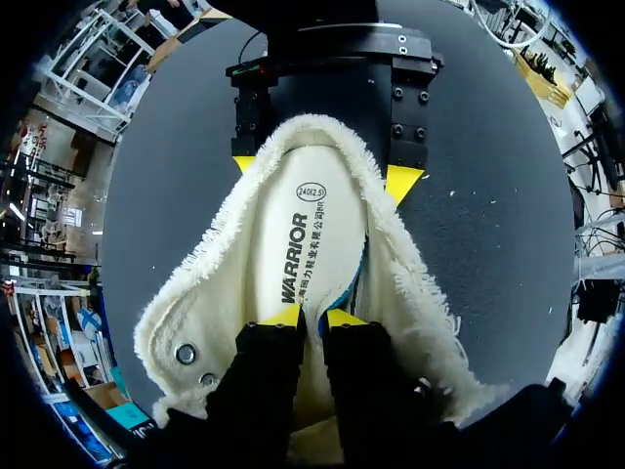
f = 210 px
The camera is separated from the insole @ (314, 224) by 10.8 cm.
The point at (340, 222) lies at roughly 10.6 cm from the camera.
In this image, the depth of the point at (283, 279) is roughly 10.5 cm.
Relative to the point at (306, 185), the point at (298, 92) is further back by 4.2 cm.
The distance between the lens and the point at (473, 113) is 11.9 cm.
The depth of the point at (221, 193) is 15.8 cm.
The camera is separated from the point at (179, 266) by 16.0 cm.
